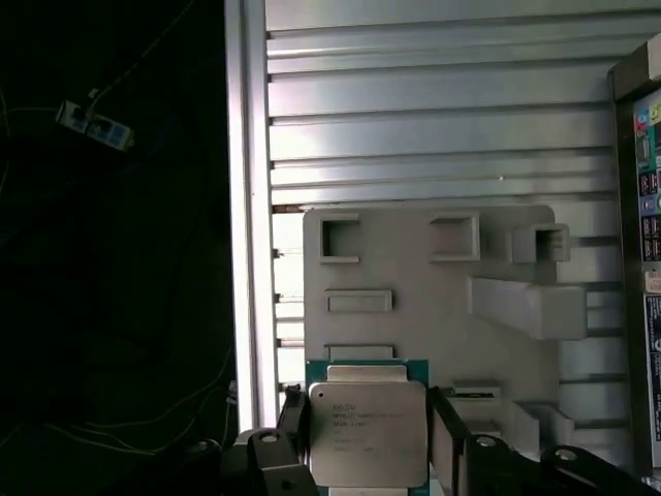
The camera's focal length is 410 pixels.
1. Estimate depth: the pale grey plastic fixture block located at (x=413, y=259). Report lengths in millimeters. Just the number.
354
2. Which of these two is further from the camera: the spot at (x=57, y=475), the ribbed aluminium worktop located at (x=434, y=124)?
spot at (x=57, y=475)
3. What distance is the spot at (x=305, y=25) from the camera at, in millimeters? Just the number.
368
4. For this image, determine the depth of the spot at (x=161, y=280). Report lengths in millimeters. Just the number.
1203
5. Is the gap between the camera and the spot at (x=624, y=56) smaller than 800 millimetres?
yes
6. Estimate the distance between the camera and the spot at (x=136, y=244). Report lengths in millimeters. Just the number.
1205
